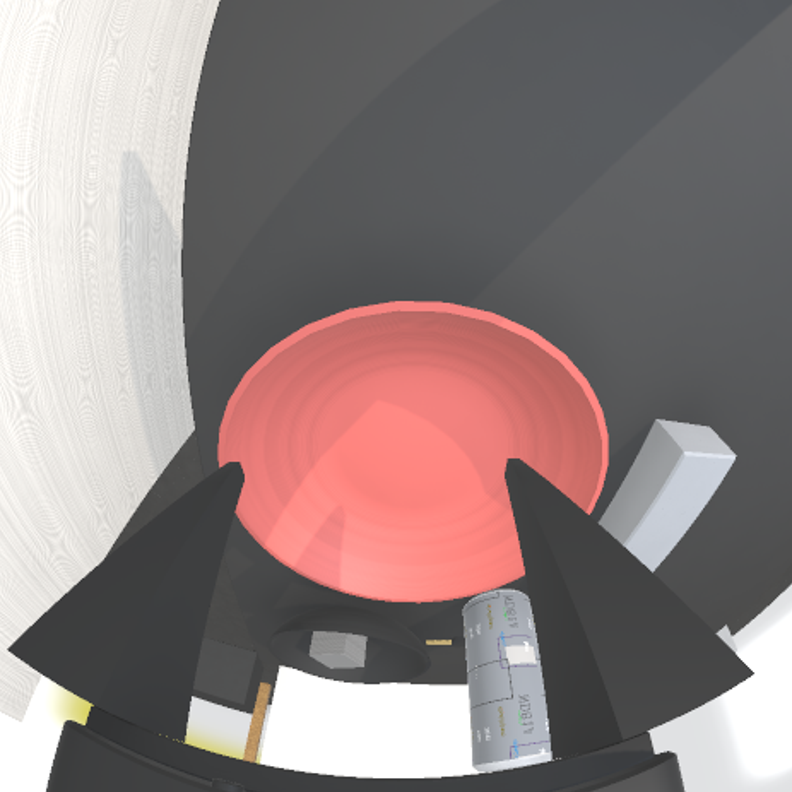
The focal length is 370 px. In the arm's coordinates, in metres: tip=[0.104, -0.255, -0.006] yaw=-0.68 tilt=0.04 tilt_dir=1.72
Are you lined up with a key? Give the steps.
Key: at (449, 642)
Going straight down, the gripper lands at: (382, 383)
Offset right in the image ≈ 0.048 m
Offset up in the image ≈ -0.269 m
Image right, in the arm's axes = (cos(yaw), sin(yaw)) = (cos(-0.68), sin(-0.68)) = (0.778, -0.629)
Image up, in the arm's axes = (-sin(yaw), cos(yaw)) = (0.629, 0.778)
Move = offset right × image right + offset up × image up = 0.048 × (0.778, -0.629) + (-0.269) × (0.629, 0.778) = (-0.132, -0.239) m
Goal = tip + move = (0.104, -0.255) + (-0.132, -0.239) = (-0.028, -0.494) m
Distance to move = √((-0.132)² + (-0.239)²) = 0.273 m
Lined up (within 0.02 m)? 0.273 ≥ 0.02, so no
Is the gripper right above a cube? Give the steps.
Cube: at (337, 649)
Going straight down, the gripper lands at: (382, 383)
Offset right in the image ≈ -0.045 m
Offset up in the image ≈ -0.216 m
Image right, in the arm's axes = (cos(yaw), sin(yaw)) = (cos(-0.68), sin(-0.68)) = (0.778, -0.629)
Image up, in the arm's axes = (-sin(yaw), cos(yaw)) = (0.629, 0.778)
Move = offset right × image right + offset up × image up = -0.045 × (0.778, -0.629) + (-0.216) × (0.629, 0.778) = (-0.171, -0.140) m
Goal = tip + move = (0.104, -0.255) + (-0.171, -0.140) = (-0.067, -0.395) m
Distance to move = √((-0.171)² + (-0.140)²) = 0.221 m
Lined up (within 0.02 m)? 0.221 ≥ 0.02, so no
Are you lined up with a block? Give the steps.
Block: at (666, 488)
Going straight down, the gripper lands at: (382, 383)
Offset right in the image ≈ 0.142 m
Offset up in the image ≈ -0.045 m
Image right, in the arm's axes = (cos(yaw), sin(yaw)) = (cos(-0.68), sin(-0.68)) = (0.778, -0.629)
Image up, in the arm's axes = (-sin(yaw), cos(yaw)) = (0.629, 0.778)
Move = offset right × image right + offset up × image up = 0.142 × (0.778, -0.629) + (-0.045) × (0.629, 0.778) = (0.082, -0.124) m
Goal = tip + move = (0.104, -0.255) + (0.082, -0.124) = (0.186, -0.379) m
Distance to move = √(0.082² + (-0.124)²) = 0.149 m
Lined up (within 0.02 m)? 0.149 ≥ 0.02, so no
